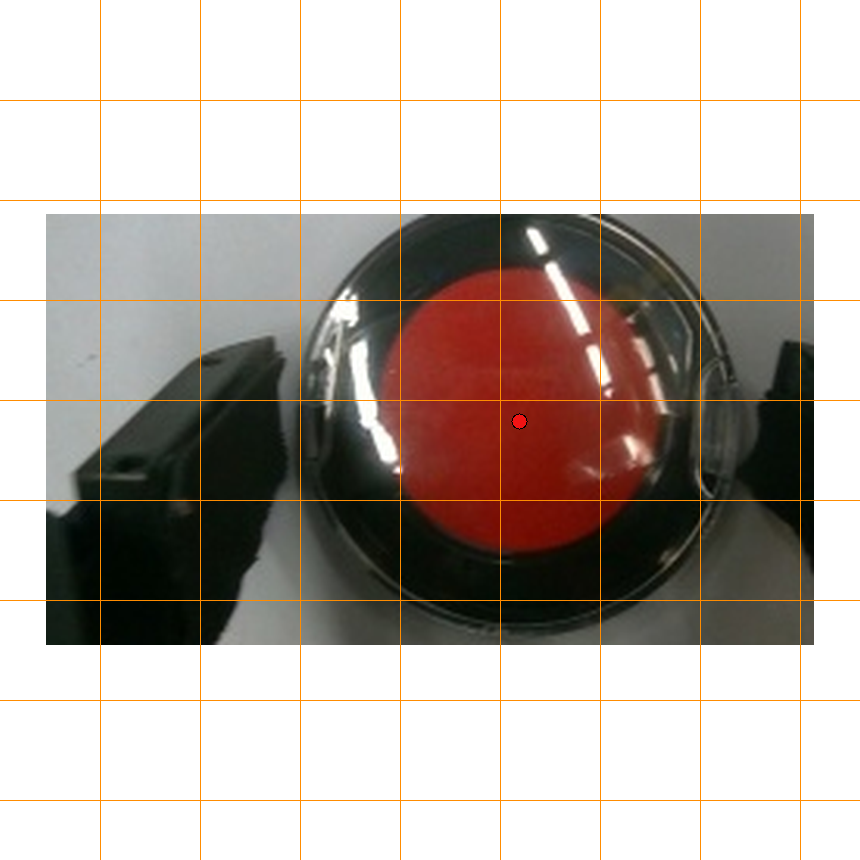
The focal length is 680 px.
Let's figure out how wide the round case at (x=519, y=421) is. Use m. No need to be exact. 0.06 meters
